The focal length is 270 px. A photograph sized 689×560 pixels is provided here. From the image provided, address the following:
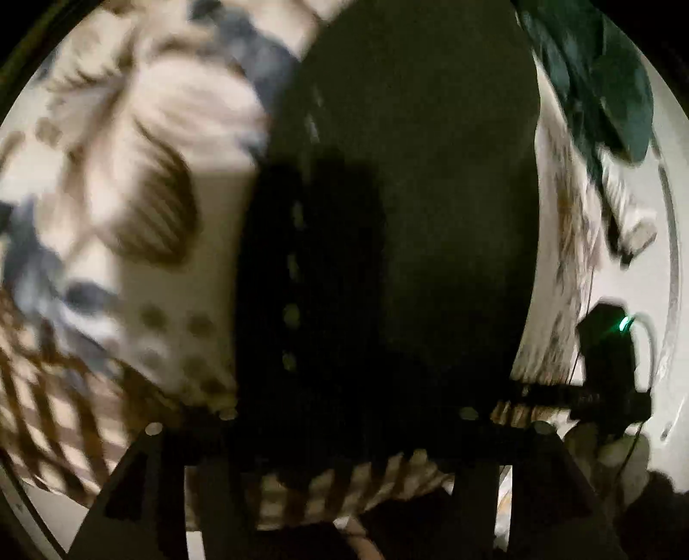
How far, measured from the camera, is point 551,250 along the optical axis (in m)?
0.25

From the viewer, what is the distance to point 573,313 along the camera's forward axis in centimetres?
34.5

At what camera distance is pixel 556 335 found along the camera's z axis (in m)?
0.30

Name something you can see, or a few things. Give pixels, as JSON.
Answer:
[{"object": "floral cover", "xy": [142, 181]}]
